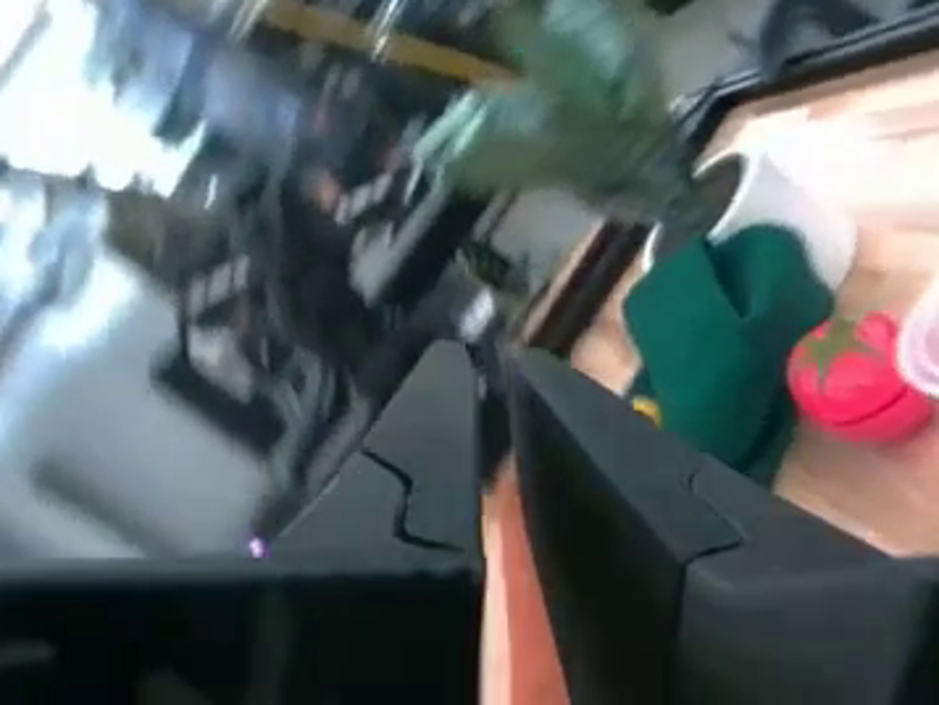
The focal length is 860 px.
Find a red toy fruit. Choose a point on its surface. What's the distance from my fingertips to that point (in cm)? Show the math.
Where the fingertips would meet: at (483, 388), depth ≈ 10.9 cm
Red toy fruit: at (856, 398), depth ≈ 34.5 cm
Forward = object depth − fingertip depth = 34.5 − 10.9 = 23.6 cm
Right of the fingertips ≈ 17.4 cm
Down from the fingertips ≈ 4.5 cm
Distance = √(forward² + right² + down²) = √(23.6² + 17.4² + 4.5²) = 29.7 cm
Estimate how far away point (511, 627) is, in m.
0.460
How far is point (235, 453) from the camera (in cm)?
399.0
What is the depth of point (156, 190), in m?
3.805
